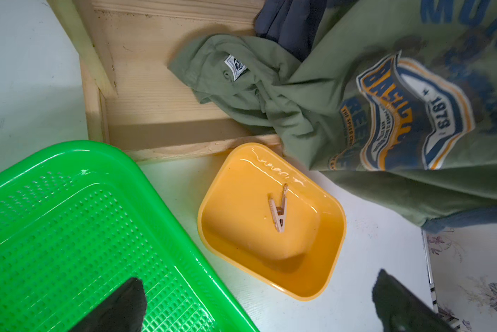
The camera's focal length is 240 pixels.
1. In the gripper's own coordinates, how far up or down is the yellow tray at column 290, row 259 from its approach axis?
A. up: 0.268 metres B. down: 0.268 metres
B. down: 0.268 metres
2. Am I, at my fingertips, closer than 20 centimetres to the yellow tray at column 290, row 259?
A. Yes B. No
B. No
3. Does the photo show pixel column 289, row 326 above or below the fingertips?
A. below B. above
A. below
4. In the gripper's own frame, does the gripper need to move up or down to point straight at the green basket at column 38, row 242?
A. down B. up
A. down
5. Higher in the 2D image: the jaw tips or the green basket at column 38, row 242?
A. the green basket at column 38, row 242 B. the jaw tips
A. the green basket at column 38, row 242
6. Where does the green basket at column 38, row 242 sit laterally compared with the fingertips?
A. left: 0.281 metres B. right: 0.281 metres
A. left: 0.281 metres
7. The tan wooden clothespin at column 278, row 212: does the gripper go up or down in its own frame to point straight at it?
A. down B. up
A. down
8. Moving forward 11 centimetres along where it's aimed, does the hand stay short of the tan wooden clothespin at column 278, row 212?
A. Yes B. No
A. Yes
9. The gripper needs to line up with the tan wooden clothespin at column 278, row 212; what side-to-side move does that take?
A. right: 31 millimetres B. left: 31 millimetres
A. right: 31 millimetres
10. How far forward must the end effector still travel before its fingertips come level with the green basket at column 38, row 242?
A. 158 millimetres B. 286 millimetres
A. 158 millimetres
